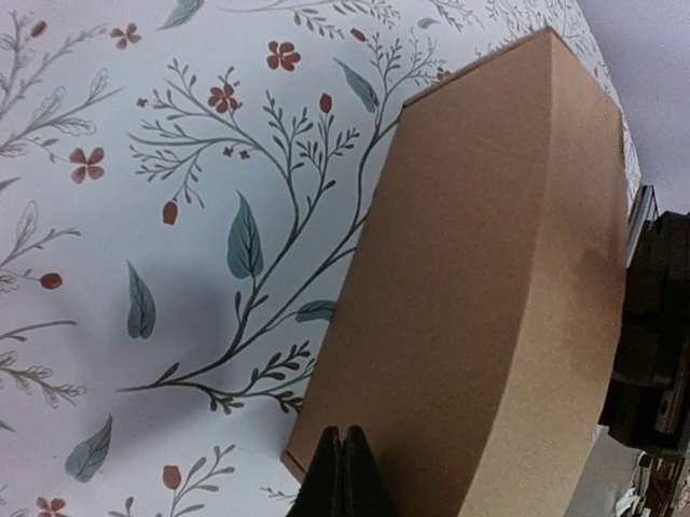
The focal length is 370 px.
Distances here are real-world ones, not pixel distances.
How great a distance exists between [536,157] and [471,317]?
1.85 inches

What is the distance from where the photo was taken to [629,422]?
0.11 metres

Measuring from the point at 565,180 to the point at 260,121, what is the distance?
11.3cm

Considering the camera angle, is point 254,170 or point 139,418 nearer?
point 139,418

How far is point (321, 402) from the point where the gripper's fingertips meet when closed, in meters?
0.04

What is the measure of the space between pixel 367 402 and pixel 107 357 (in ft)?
0.29

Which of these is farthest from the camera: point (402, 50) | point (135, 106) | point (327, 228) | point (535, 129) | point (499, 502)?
point (402, 50)

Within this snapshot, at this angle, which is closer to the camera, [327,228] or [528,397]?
[528,397]

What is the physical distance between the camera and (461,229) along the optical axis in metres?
0.10

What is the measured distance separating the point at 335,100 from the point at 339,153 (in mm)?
26

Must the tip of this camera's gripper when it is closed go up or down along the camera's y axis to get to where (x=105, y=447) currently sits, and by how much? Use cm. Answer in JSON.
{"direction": "down", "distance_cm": 1.8}

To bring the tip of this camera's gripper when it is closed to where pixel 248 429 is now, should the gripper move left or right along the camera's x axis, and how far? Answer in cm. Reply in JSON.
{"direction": "left", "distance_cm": 3.7}

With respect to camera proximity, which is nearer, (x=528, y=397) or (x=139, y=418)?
(x=528, y=397)

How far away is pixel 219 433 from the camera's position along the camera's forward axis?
0.12 meters

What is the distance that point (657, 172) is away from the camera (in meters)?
0.48

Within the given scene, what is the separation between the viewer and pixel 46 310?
96mm

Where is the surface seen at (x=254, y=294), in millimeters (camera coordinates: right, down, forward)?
(-33, 16, 136)

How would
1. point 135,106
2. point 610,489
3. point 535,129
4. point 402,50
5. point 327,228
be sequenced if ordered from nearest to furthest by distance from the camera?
point 535,129
point 135,106
point 327,228
point 402,50
point 610,489

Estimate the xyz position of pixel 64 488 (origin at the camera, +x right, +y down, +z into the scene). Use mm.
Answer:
(-104, 88, 90)

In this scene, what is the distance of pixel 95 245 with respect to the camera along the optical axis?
0.11m

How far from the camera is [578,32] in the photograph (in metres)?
0.36

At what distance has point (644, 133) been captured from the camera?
44.5 centimetres

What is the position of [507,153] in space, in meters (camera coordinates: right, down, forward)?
(0.049, -0.030, 0.099)

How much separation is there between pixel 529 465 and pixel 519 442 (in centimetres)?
1.1

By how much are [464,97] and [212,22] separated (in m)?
0.11

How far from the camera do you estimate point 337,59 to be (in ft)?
0.53

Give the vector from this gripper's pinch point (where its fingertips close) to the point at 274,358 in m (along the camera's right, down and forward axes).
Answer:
(-0.027, -0.011, 0.046)
